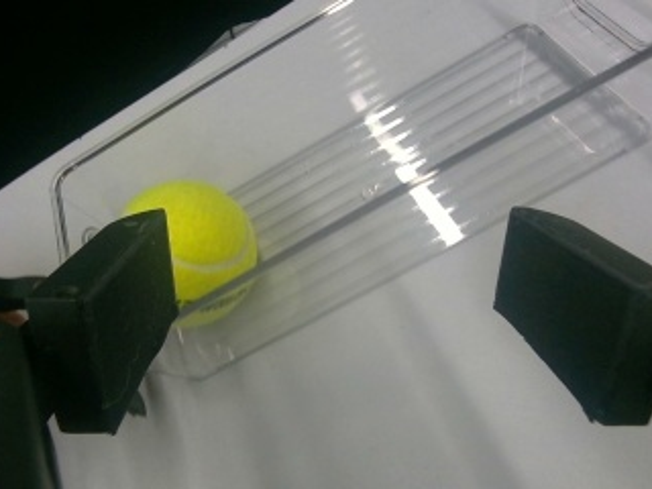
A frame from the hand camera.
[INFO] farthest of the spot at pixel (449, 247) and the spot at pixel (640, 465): the spot at pixel (449, 247)
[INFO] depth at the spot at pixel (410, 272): 215 mm
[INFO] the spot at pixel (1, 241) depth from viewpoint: 298 mm
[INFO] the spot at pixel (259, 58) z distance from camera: 297 mm
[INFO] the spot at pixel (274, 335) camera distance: 219 mm
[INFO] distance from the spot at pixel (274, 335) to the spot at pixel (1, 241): 221 mm
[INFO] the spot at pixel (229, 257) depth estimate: 190 mm
